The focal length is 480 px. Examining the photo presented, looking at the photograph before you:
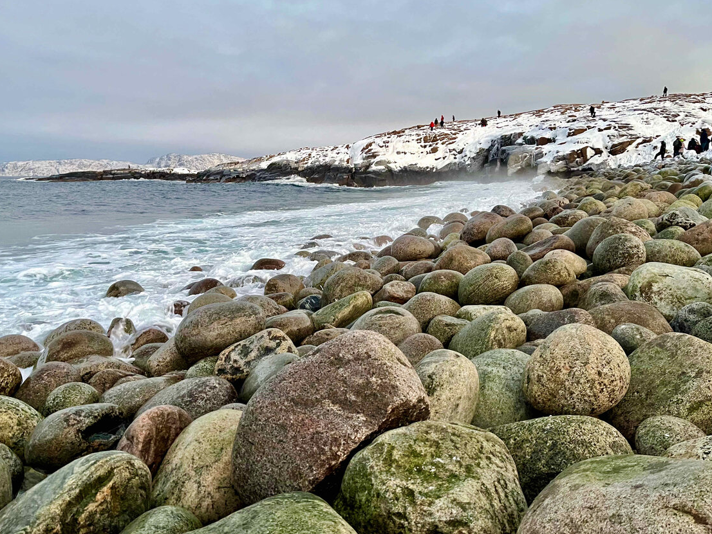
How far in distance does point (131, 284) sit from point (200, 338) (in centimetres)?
486

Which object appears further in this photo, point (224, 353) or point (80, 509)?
point (224, 353)

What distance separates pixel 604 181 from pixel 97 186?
63617 millimetres

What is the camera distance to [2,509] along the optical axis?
2.63m

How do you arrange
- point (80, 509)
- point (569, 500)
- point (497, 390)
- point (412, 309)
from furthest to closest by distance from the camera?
point (412, 309) → point (497, 390) → point (80, 509) → point (569, 500)

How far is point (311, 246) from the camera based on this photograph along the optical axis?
1343 cm

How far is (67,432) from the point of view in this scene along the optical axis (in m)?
3.61

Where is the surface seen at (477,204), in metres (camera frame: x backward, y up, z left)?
(-20.47, 2.62, -5.13)

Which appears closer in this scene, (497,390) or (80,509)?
(80,509)

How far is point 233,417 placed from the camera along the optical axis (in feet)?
10.4

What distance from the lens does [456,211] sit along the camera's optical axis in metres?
18.8

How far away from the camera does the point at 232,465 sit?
279cm

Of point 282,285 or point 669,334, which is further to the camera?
point 282,285

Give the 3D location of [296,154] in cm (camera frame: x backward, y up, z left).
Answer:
(-7724, 1809, 954)

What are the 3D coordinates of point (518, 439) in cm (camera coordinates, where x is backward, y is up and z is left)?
(-279, -98, -92)

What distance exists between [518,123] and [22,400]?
60307mm

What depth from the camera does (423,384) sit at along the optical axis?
3.21 m

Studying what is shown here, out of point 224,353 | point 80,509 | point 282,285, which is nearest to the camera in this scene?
point 80,509

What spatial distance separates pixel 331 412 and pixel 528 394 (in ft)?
4.58

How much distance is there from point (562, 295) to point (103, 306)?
7.61 m

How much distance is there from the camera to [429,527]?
7.02 feet

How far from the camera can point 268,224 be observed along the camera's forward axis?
19.3 meters

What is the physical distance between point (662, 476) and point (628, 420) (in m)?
1.46
